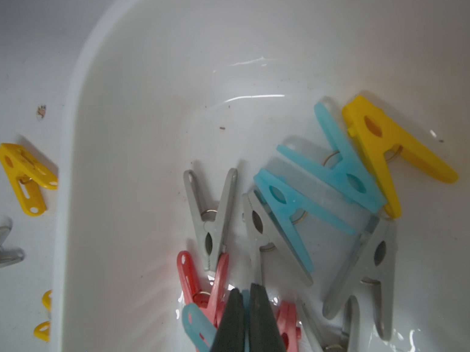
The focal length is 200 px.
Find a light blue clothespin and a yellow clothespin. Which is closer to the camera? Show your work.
Light blue clothespin: at (347, 177), depth ≈ 9.6 cm
Yellow clothespin: at (26, 172), depth ≈ 13.8 cm
Compare the depths: 9.6 < 13.8
Closer: light blue clothespin
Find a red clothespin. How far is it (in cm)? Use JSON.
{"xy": [208, 301], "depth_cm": 11.0}
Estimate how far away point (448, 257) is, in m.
0.095
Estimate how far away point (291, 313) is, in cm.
10.2
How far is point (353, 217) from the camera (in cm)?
9.8
